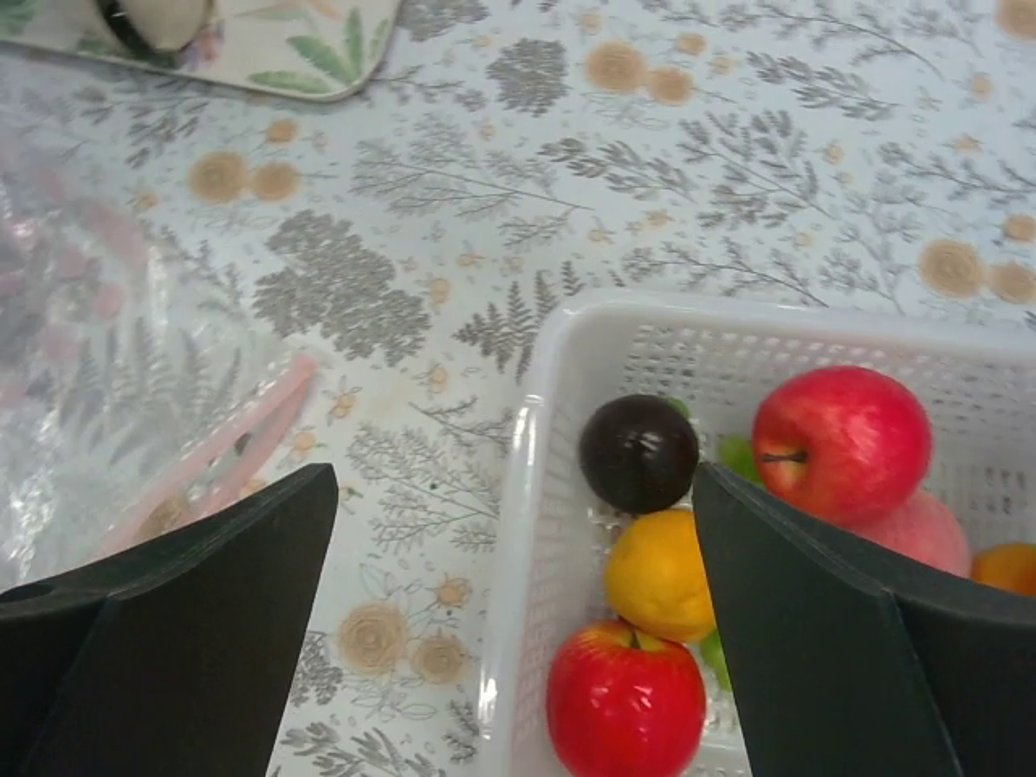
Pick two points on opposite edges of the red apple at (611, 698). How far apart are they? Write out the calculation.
True span ≈ 7.5 cm
Edge pixels: (547, 698), (704, 698)
Apparent span = 704 - 547 = 157 px
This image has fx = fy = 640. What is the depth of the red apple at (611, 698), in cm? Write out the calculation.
Depth = focal length · true span / apparent span = 640 · 7.5 / 157 = 30.6 cm
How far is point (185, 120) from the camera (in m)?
0.449
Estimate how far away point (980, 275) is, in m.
0.407
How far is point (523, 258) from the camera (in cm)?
42.0
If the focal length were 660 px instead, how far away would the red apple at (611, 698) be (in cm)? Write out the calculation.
Depth = focal length · true span / apparent span = 660 · 7.5 / 157 = 31.5 cm
